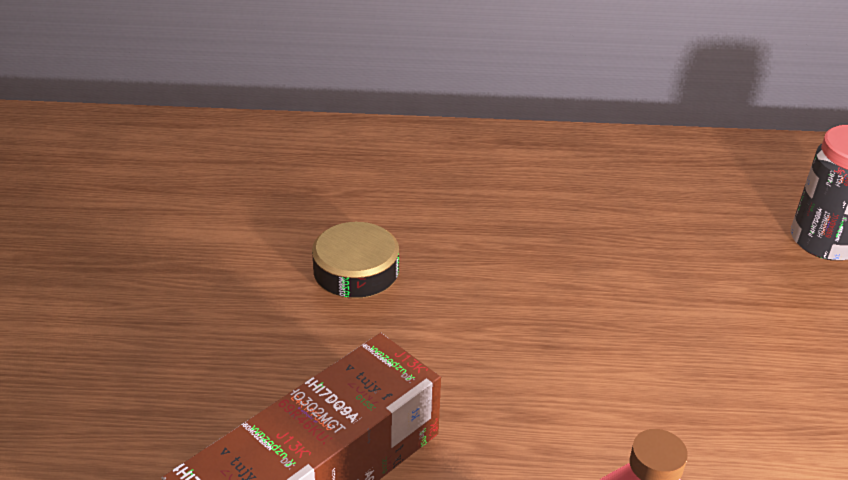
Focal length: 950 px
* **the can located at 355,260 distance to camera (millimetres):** 911
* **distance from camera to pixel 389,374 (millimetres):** 748
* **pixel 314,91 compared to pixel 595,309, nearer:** pixel 595,309
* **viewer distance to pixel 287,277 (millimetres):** 943
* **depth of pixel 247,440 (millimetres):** 693
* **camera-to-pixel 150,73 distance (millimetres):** 1305
